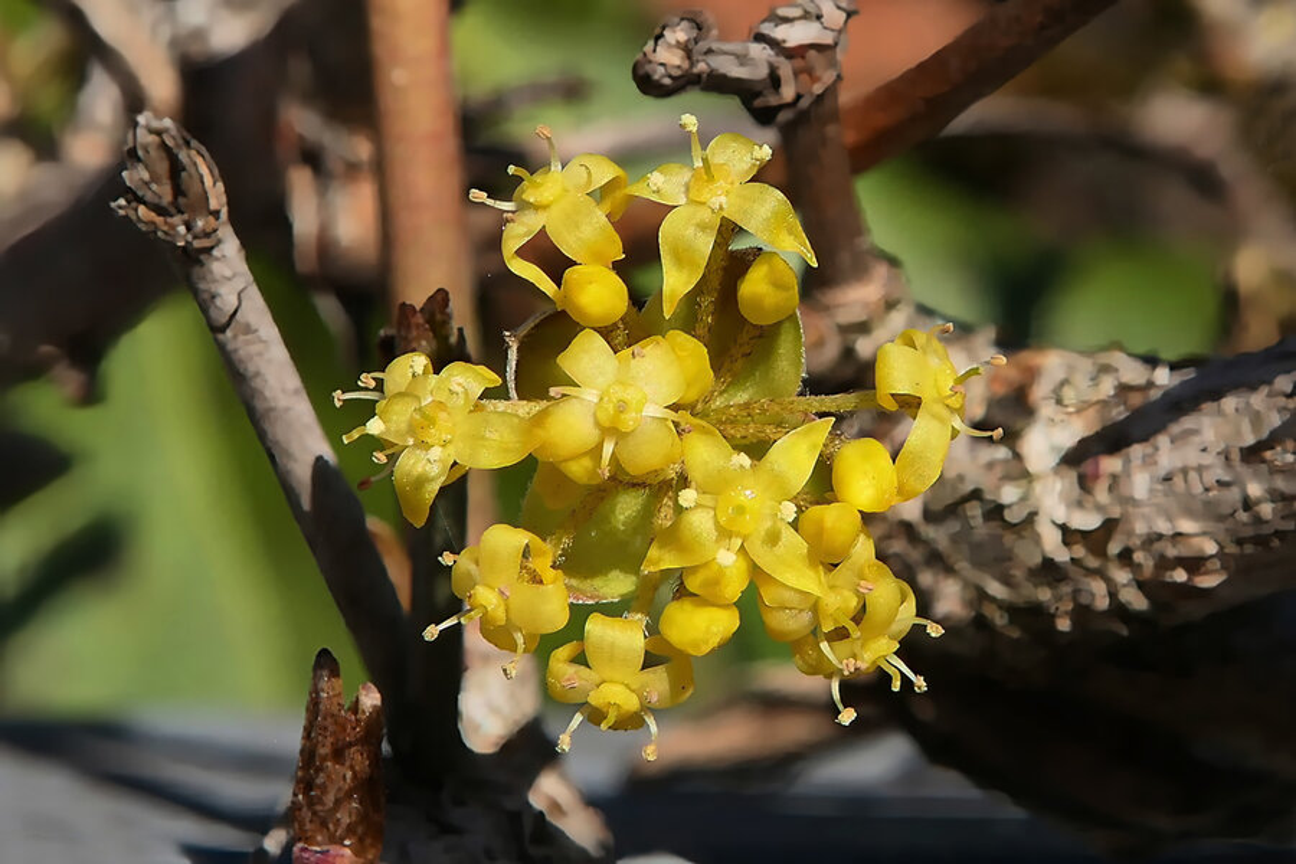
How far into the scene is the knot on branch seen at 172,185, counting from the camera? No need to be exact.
7 centimeters
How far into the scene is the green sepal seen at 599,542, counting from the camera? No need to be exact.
7 centimeters
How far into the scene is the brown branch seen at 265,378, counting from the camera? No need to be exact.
8 centimeters
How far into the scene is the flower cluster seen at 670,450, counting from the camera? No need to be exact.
7 centimeters
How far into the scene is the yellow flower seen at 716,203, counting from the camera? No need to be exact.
7 centimeters
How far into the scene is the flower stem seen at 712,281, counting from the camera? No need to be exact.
7 centimeters
